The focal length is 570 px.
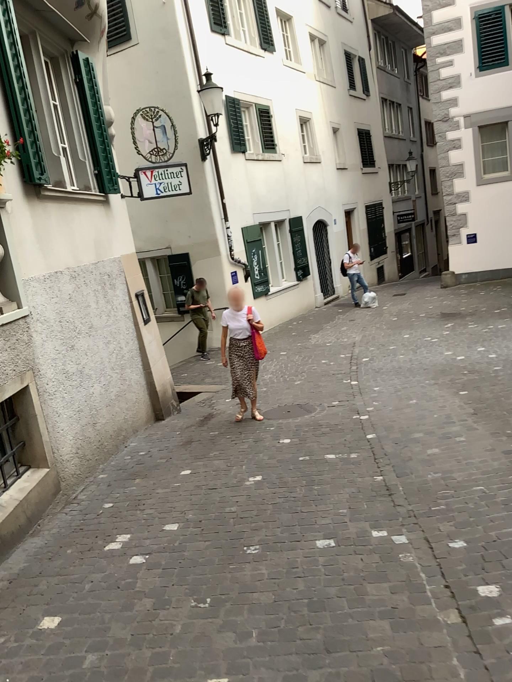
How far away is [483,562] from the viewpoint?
9.63ft

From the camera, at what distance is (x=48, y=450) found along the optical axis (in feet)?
14.6

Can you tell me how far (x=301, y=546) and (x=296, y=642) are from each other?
2.90ft

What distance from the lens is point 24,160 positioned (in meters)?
4.53

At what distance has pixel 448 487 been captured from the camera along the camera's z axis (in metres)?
3.94

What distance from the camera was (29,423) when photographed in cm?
439

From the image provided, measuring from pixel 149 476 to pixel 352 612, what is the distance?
2.72 m

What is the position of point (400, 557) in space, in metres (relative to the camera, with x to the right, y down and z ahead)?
(0.78, 1.19, 3.12)

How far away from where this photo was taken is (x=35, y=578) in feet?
10.9

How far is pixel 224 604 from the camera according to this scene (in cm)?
282

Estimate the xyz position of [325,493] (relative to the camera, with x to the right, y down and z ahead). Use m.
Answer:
(0.50, 1.13, 4.17)

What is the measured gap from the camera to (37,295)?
471cm

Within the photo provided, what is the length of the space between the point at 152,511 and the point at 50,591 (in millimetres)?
1092

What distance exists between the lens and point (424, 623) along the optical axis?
2.52m

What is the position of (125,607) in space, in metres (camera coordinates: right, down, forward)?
(-0.67, 1.36, 2.89)

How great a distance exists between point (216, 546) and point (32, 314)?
2342 mm

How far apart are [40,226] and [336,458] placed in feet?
10.5
